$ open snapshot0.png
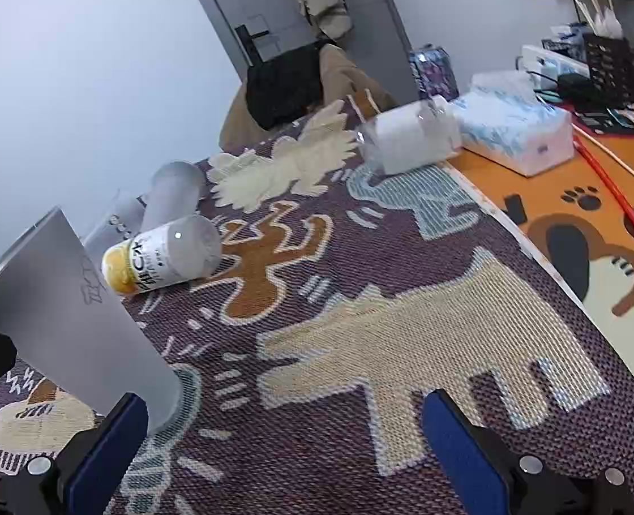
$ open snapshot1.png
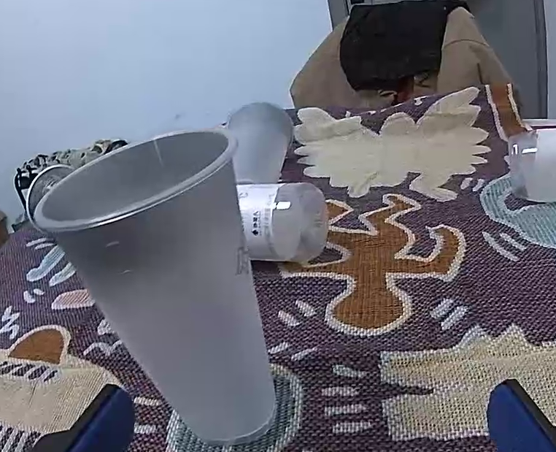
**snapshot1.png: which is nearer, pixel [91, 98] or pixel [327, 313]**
Pixel [327, 313]

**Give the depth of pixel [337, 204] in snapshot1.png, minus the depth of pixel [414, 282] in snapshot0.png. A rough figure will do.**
21 cm

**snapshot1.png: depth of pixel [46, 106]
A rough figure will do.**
205 cm

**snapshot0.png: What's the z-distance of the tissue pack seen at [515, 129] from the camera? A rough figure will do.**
27 cm

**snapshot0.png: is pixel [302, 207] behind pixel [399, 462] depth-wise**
Yes

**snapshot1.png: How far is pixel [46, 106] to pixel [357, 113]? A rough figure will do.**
199 cm

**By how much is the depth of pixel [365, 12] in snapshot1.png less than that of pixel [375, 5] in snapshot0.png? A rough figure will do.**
36 cm

